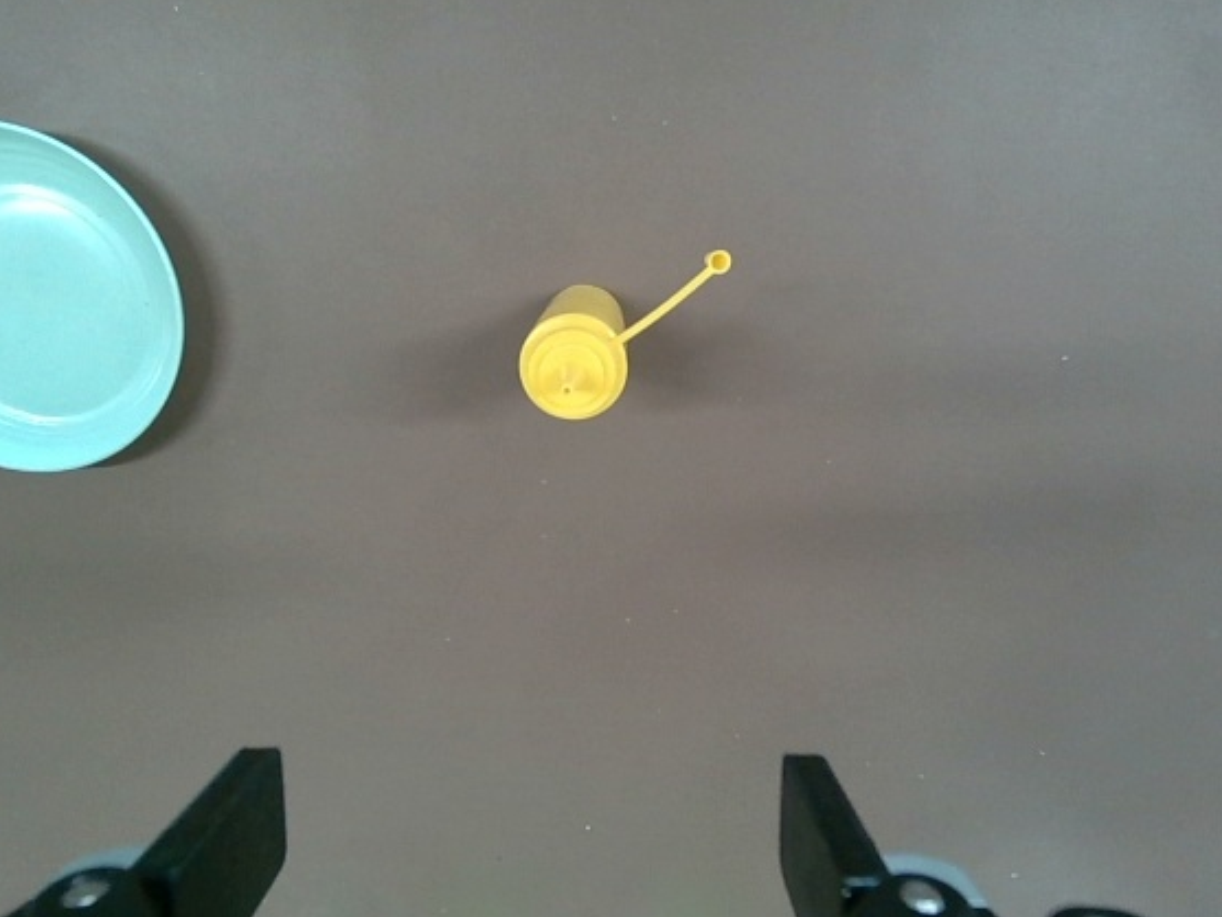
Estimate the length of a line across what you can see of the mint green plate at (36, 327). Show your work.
Physical size ≈ 19.4 cm
Edges: (36, 132), (36, 470)
Size in the image = 470 − 132 = 338 px
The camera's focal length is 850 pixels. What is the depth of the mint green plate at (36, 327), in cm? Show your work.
Distance = focal length × physical size / size in the image = 850 × 19.4 / 338 = 48.8 cm
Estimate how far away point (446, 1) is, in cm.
45.3
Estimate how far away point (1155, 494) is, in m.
0.534
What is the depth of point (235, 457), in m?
0.532
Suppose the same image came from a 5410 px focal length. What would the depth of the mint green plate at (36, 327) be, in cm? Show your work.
Distance = focal length × physical size / size in the image = 5410 × 19.4 / 338 = 310.5 cm
